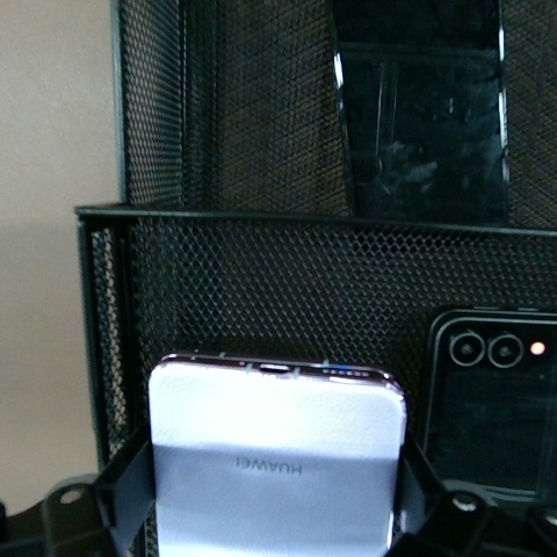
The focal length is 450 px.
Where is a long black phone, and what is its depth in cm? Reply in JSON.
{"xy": [420, 110], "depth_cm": 18.8}
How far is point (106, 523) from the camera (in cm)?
10.6
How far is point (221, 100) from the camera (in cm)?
26.2
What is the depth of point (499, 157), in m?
0.192
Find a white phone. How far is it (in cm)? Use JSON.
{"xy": [279, 458], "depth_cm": 13.5}
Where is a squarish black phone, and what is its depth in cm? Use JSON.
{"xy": [532, 411], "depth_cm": 15.8}
